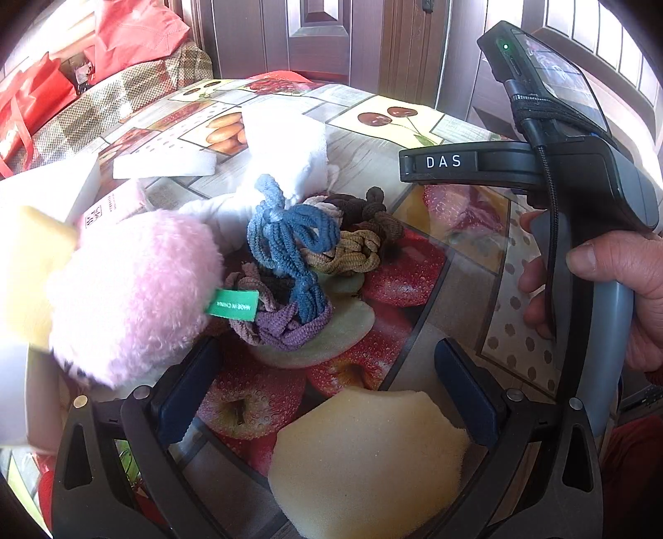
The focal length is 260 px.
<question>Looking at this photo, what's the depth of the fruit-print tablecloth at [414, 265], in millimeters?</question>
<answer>140 mm</answer>
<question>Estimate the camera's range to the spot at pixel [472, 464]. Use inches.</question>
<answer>3.0 in</answer>
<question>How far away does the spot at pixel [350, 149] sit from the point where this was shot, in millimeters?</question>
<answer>216 mm</answer>
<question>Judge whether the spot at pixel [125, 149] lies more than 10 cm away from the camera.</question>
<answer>Yes</answer>
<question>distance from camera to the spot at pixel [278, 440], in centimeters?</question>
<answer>8.8 cm</answer>
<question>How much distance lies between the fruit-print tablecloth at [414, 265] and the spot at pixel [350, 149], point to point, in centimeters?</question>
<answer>13.5 cm</answer>
